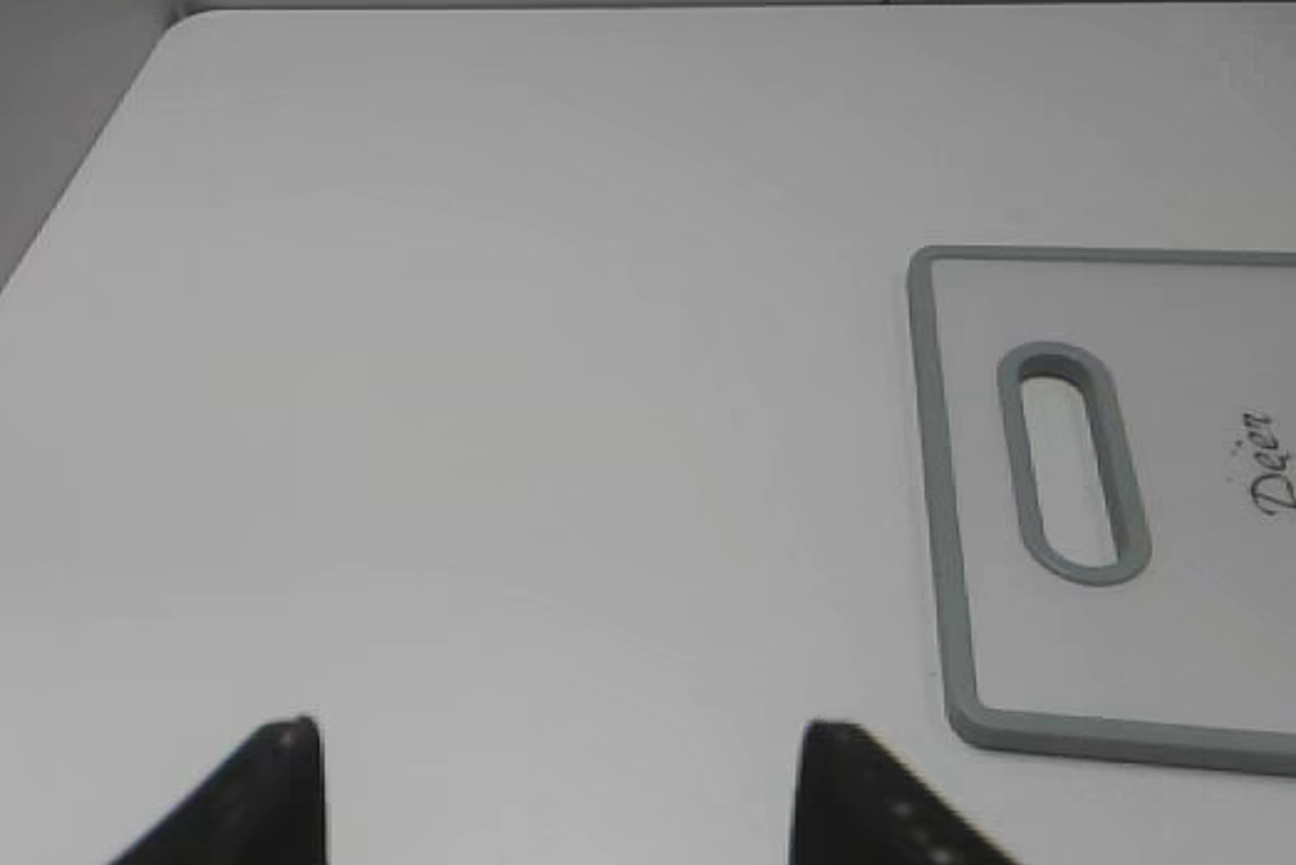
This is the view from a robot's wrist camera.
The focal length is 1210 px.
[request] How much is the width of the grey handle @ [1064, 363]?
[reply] around 41 mm
